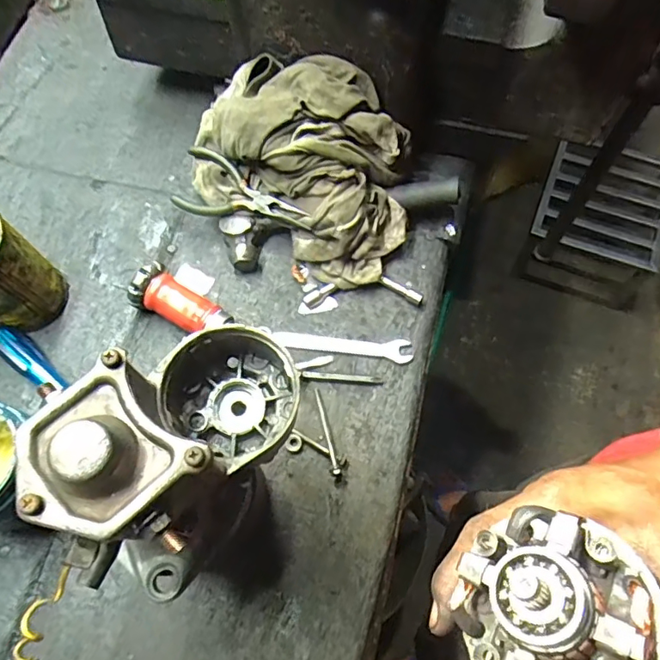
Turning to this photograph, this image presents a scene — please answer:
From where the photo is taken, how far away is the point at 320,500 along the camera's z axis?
485 mm

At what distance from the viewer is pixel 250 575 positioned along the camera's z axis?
18.16 inches

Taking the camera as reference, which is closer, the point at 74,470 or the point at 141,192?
the point at 74,470

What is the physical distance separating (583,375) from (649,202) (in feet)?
1.61

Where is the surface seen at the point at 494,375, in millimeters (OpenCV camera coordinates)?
(451, 127, 1445)

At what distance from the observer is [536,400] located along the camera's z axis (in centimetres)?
140.9

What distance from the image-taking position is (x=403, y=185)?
0.54m

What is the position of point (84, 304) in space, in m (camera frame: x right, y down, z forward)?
(-0.251, -0.026, 0.551)

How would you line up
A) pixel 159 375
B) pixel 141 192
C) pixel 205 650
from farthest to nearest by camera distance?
pixel 141 192 > pixel 205 650 > pixel 159 375

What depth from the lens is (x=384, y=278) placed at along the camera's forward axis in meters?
0.55

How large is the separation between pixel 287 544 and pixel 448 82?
460 mm

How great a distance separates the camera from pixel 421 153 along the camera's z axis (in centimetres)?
60.8

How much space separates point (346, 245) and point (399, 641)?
1034 mm

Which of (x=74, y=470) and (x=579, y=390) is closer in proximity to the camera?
(x=74, y=470)

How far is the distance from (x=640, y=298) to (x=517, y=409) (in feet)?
1.59

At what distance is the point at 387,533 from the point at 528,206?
1337 millimetres

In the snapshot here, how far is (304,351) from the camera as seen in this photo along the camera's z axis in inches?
20.88

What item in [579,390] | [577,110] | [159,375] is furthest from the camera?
[579,390]

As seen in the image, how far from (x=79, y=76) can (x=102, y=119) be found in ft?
0.26

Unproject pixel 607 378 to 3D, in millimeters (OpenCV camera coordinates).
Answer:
(751, 132, 1421)

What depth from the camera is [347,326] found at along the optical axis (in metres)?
0.54

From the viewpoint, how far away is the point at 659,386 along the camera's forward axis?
1.38 meters

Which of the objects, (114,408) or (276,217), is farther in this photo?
(276,217)
